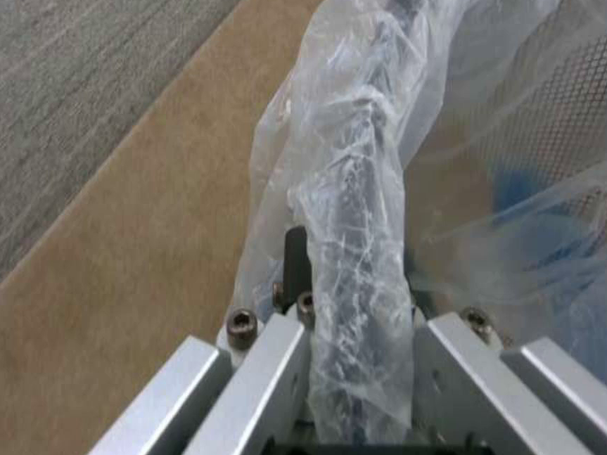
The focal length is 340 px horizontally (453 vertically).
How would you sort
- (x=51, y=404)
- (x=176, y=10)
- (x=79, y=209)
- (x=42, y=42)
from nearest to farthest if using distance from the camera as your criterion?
(x=51, y=404) < (x=79, y=209) < (x=42, y=42) < (x=176, y=10)

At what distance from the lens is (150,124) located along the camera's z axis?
21.79 inches

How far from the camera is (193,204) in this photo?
534mm

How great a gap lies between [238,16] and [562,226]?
0.689m

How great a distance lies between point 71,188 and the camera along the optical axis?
18.66 inches

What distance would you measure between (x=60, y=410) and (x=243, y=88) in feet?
1.571

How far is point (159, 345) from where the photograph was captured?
44.6cm

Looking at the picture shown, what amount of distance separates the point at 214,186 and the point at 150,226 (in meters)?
0.112

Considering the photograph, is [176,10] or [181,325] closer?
[181,325]

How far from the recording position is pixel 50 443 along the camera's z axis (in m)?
0.368

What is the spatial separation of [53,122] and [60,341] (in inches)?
9.84

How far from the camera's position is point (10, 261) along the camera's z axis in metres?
0.416

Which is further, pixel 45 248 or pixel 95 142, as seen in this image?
pixel 95 142

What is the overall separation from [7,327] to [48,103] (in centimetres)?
25.5

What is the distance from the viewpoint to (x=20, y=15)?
0.532 metres

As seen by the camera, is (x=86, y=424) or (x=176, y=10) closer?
(x=86, y=424)

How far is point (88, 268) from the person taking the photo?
1.454ft

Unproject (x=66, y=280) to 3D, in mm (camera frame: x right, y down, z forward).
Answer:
(-299, 50, 428)

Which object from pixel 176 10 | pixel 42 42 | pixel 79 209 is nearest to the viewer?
pixel 79 209

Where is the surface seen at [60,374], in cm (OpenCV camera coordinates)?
(-28.1, 12.8, 39.3)

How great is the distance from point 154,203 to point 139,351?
165 mm

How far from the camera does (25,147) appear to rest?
468 millimetres

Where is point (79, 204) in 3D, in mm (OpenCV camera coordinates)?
(-308, -24, 467)
